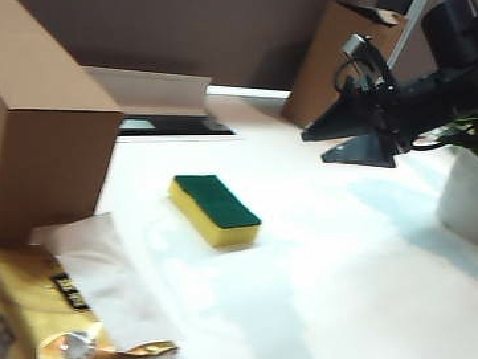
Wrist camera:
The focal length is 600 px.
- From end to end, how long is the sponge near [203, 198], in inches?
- Roughly 4.6 in
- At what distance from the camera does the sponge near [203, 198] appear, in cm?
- Roughly 70.6 cm
